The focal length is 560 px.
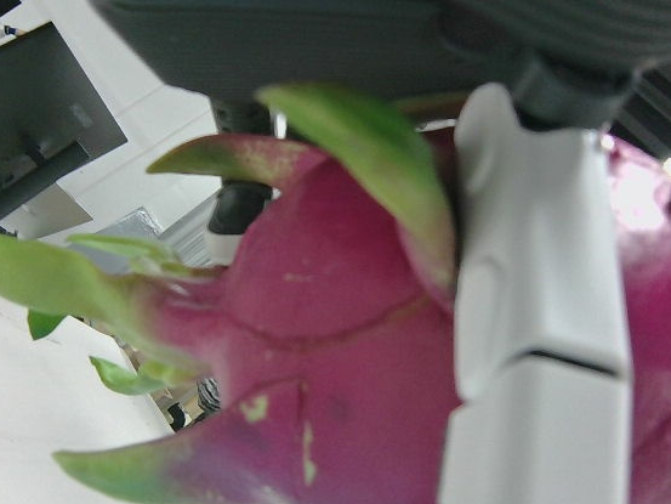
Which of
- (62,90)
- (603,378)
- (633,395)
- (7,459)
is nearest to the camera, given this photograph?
(603,378)

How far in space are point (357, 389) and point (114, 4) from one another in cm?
7.2

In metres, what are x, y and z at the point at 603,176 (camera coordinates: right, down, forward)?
(0.037, -0.010, 0.078)

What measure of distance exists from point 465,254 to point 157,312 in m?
0.075

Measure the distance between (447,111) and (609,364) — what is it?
5.2 cm

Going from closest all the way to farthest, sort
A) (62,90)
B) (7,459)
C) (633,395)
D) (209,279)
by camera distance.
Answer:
1. (633,395)
2. (209,279)
3. (7,459)
4. (62,90)

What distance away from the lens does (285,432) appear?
10.3cm

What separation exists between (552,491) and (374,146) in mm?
54

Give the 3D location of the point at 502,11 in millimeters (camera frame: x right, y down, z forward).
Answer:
(21, -30, 71)

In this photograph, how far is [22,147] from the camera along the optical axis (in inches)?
40.62

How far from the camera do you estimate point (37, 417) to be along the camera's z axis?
0.757 m

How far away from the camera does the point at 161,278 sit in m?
0.131

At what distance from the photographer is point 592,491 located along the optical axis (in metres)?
0.064

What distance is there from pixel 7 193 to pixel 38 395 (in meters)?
0.405

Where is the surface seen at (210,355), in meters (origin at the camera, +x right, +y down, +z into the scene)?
(-0.026, 0.022, 0.117)

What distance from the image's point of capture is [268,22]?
8.2cm

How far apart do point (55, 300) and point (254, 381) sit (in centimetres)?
6.1

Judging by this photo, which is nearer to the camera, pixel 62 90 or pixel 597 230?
pixel 597 230

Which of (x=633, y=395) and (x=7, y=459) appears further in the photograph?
(x=7, y=459)

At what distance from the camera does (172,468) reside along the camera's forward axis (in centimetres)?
12.5

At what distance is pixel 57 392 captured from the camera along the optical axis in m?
0.883

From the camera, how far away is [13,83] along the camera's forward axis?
0.863m

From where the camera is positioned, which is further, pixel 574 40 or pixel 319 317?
pixel 319 317
